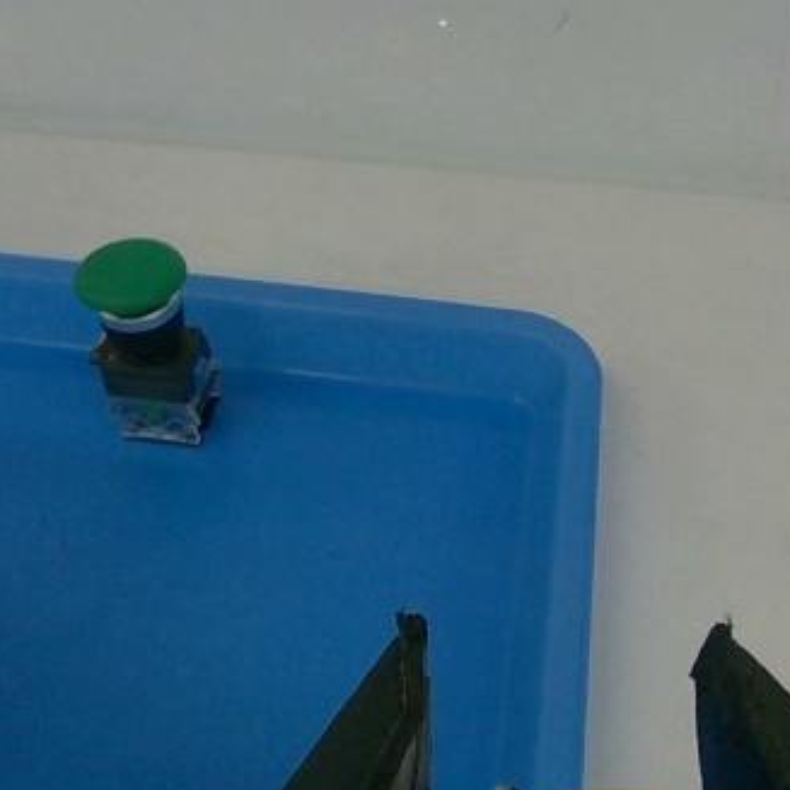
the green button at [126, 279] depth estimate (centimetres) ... 33.5
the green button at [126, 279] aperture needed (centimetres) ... 3.7
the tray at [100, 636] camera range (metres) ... 0.328
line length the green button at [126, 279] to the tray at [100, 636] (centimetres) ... 12.3
